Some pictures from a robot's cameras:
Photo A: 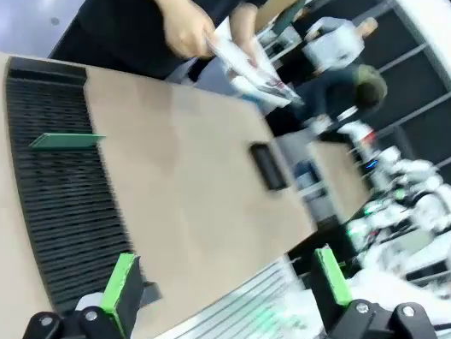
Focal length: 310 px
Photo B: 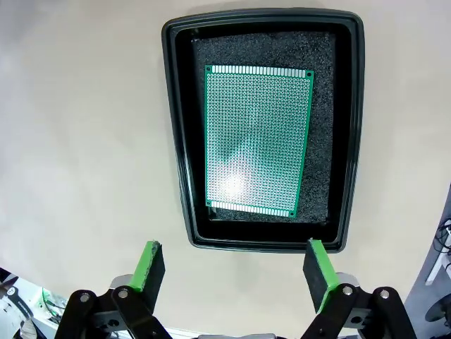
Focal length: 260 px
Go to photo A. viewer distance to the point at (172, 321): 52.8 cm.
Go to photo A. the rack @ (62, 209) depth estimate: 44.5 cm.
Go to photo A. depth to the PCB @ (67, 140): 47.1 cm.
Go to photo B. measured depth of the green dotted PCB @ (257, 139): 19.6 cm.
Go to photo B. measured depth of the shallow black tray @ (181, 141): 19.3 cm.
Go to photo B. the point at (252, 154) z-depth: 20.1 cm.
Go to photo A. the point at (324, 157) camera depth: 213.0 cm.
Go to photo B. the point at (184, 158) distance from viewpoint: 19.8 cm.
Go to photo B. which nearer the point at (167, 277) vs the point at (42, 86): The point at (42, 86).
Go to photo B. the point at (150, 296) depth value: 10.3 cm.
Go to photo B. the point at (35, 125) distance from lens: 24.8 cm.
